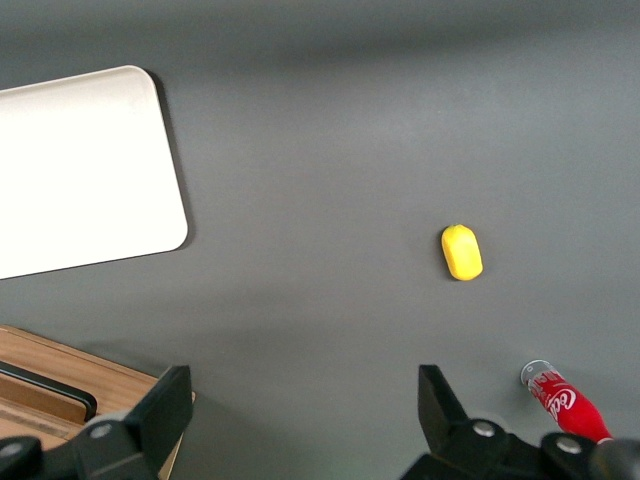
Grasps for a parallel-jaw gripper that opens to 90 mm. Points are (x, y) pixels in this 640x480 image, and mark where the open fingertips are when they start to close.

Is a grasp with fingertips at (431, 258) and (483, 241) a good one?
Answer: Yes

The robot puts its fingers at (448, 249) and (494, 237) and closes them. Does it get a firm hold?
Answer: No

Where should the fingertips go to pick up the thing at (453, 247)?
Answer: [[436, 257], [479, 244]]

